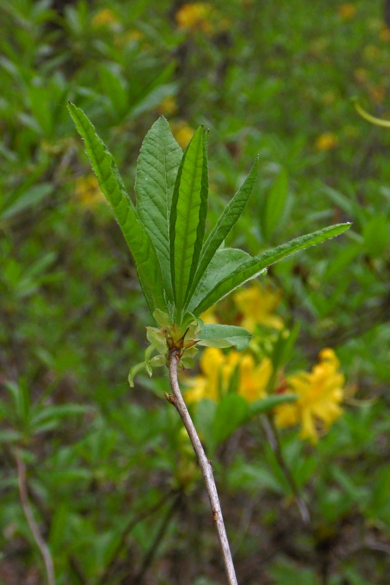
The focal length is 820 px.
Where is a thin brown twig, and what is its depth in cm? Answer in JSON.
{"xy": [284, 466], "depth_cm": 36.8}
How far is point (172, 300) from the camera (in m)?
0.20
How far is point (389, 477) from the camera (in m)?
0.48
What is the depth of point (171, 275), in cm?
19.2
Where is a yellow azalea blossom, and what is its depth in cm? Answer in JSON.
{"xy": [314, 397], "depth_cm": 39.1}
